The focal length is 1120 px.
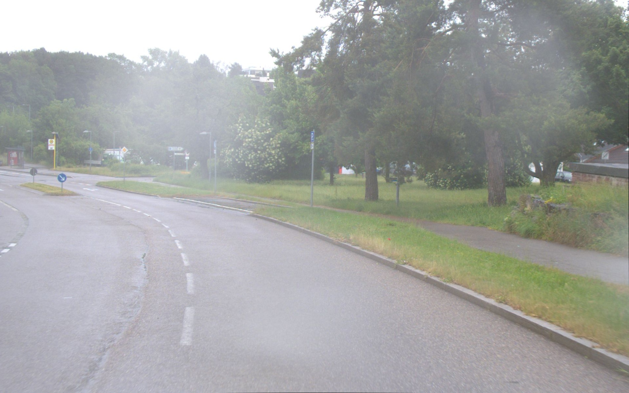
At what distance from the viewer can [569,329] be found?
34.5ft

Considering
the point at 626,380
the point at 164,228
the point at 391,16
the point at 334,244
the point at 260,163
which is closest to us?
the point at 626,380

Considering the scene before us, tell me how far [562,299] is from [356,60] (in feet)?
123

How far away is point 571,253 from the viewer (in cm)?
2092

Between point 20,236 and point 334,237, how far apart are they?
8246 mm

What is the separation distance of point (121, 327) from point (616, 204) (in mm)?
12995

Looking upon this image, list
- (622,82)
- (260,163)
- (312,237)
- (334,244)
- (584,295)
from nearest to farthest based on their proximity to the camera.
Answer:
(584,295)
(334,244)
(312,237)
(622,82)
(260,163)

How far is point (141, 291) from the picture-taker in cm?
1530

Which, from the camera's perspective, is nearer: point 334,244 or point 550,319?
point 550,319

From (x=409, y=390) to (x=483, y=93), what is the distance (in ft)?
98.9

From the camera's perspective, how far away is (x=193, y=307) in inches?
531

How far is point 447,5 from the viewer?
3573 cm

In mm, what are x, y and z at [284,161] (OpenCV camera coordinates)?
(-1950, -2082, 77234)

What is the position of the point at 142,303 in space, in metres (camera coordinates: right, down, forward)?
(-2.11, 1.37, 13.93)

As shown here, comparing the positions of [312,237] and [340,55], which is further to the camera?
[340,55]

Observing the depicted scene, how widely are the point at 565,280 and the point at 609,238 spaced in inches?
273

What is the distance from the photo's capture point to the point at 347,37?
1965 inches

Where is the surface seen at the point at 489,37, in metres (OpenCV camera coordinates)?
(5.72, -4.96, 36.19)

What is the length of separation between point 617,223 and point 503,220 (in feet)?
31.7

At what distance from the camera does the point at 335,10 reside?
169 feet

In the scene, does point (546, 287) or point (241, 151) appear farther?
point (241, 151)

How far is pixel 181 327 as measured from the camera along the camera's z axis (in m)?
11.6

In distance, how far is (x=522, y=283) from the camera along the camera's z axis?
1379 cm
